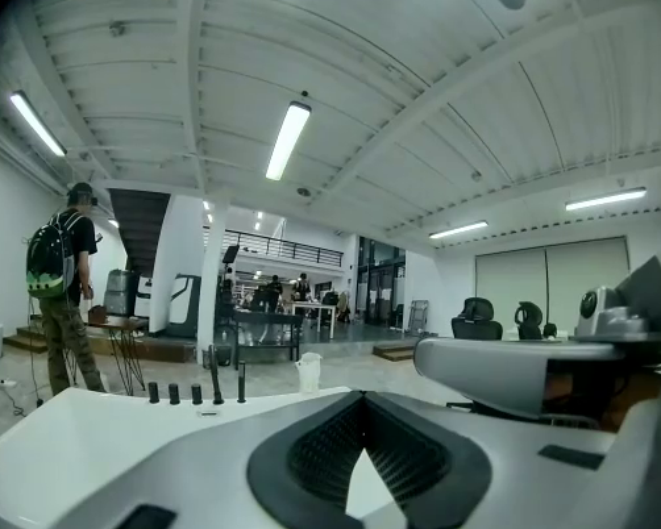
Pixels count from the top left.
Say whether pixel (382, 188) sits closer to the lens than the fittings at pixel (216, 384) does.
no
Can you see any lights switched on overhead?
Yes, several are on.
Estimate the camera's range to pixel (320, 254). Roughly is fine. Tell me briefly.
Pixel (320, 254) appears at a camera distance of 21 ft.
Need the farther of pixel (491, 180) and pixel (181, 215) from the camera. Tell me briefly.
Between pixel (491, 180) and pixel (181, 215), the one lying at greater depth is pixel (181, 215).
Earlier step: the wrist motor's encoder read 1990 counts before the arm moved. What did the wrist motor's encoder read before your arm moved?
1990 counts
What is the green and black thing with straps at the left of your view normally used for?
Carrying belongings on the back
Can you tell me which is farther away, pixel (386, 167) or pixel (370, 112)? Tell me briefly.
Depth comparison of pixel (386, 167) and pixel (370, 112): the farther is pixel (386, 167).
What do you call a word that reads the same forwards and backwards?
A palindrome
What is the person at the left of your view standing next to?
The person is standing next to a small table with thin metal legs.
